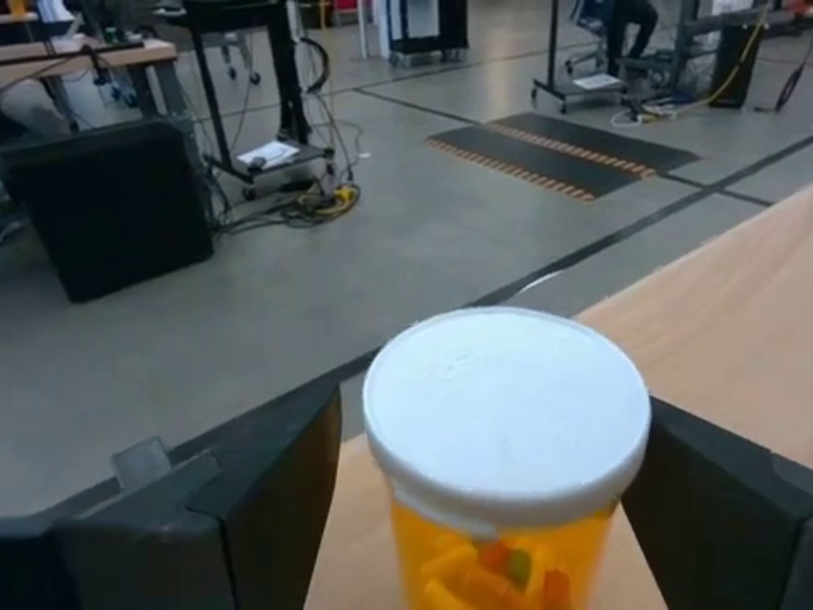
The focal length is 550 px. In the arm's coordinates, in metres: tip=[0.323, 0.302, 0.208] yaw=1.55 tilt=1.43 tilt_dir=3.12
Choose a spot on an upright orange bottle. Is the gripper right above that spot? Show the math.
Upright orange bottle: pixel (503, 466)
Going straight down, the gripper lands at: (474, 405)
Gap right in the picture ≈ 0.003 m
Gap up in the picture ≈ -0.028 m
Picture right, in the arm's axes = (cos(yaw), sin(yaw)) = (cos(1.55), sin(1.55)) = (0.021, 1.000)
Picture up, in the arm's axes = (-sin(yaw), cos(yaw)) = (-1.000, 0.021)
Move = gap right × picture right + gap up × picture up = 0.003 × (0.021, 1.000) + (-0.028) × (-1.000, 0.021) = (0.028, 0.002) m
Target = tip + move = (0.323, 0.302) + (0.028, 0.002) = (0.351, 0.304) m
Distance to move = √(0.028² + 0.002²) = 0.028 m
Lined up (within 0.02 m)? 0.028 ≥ 0.02, so no
